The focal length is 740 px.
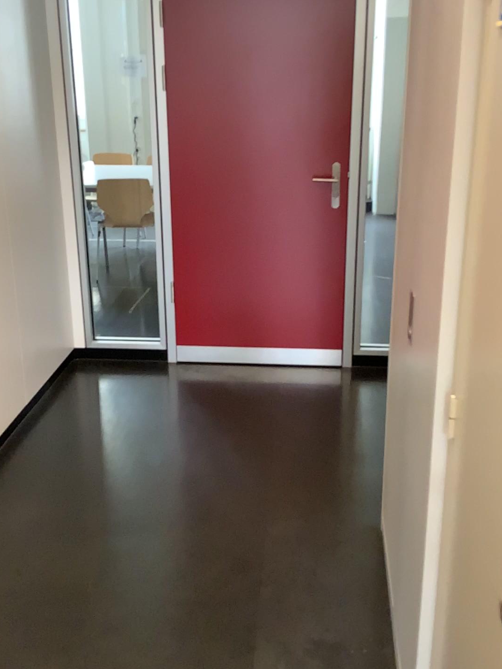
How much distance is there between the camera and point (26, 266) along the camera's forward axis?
3469 mm

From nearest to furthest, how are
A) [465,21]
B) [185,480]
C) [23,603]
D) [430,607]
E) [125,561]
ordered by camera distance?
[465,21] → [430,607] → [23,603] → [125,561] → [185,480]

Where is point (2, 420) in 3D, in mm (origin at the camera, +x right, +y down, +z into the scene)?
(-1098, 383, 3275)

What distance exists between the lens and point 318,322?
4109mm

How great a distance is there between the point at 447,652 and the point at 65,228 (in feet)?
10.2

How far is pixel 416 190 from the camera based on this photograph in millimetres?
2039

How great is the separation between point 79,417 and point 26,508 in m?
0.80

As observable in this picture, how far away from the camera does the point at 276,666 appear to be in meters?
2.12

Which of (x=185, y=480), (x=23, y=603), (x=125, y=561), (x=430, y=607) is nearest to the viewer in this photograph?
(x=430, y=607)

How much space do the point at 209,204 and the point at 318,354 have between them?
1.04 m

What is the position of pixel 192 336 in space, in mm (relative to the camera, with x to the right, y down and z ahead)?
(-333, 13, 4184)

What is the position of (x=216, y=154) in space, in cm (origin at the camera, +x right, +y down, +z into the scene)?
(-18, -93, 380)

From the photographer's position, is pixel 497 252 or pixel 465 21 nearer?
pixel 497 252

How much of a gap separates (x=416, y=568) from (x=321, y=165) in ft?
7.98

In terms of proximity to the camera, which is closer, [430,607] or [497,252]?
[497,252]

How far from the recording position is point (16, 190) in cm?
329

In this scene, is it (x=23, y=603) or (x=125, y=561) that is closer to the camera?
(x=23, y=603)

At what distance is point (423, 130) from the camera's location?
1.92m

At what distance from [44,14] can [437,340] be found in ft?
9.38

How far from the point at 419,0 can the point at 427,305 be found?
80cm

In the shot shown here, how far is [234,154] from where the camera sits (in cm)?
380

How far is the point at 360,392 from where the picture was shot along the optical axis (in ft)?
12.8

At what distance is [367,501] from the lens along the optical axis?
114 inches
